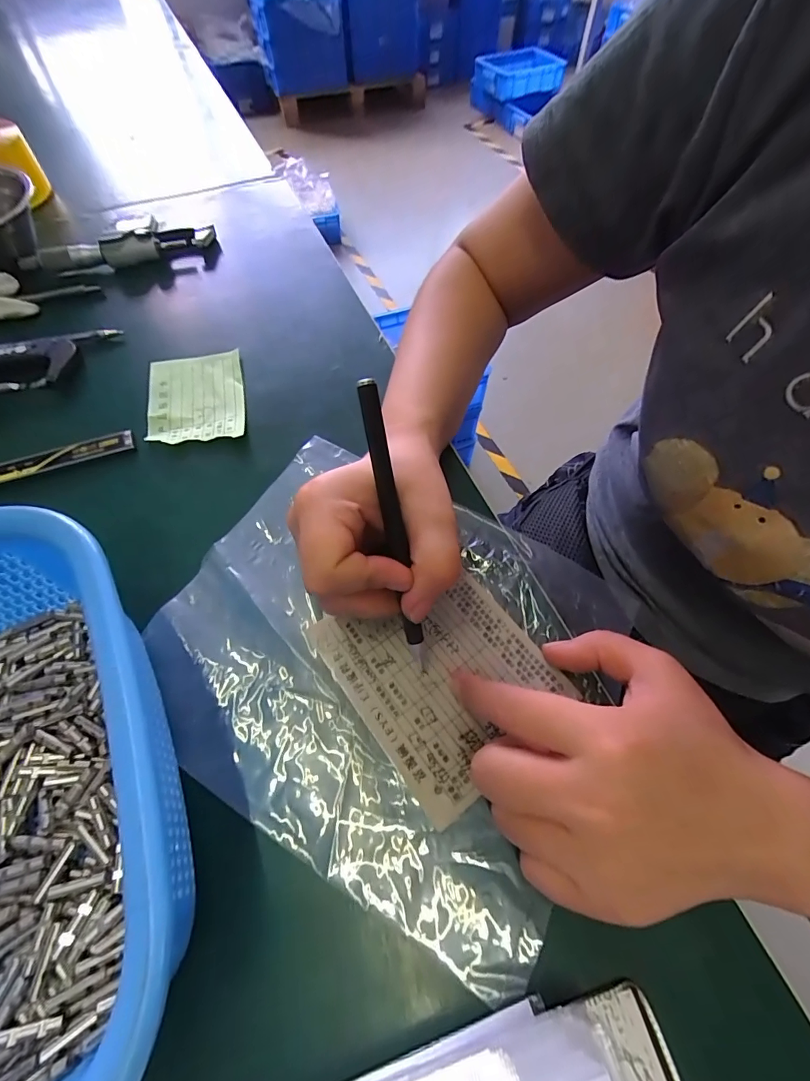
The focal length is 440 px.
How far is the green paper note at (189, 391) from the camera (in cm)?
30.9
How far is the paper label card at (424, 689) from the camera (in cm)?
22.2
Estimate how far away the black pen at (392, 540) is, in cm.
20.3
